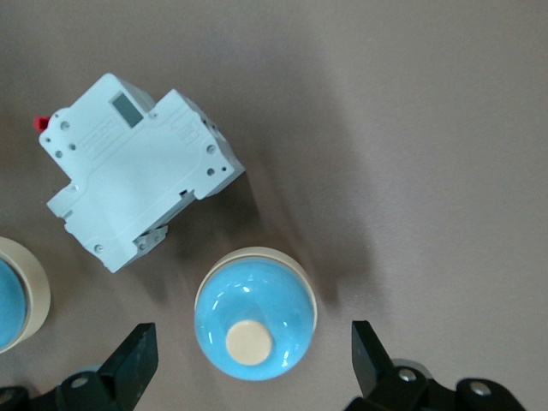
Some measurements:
the bell at (255, 313) physical width: 2 in
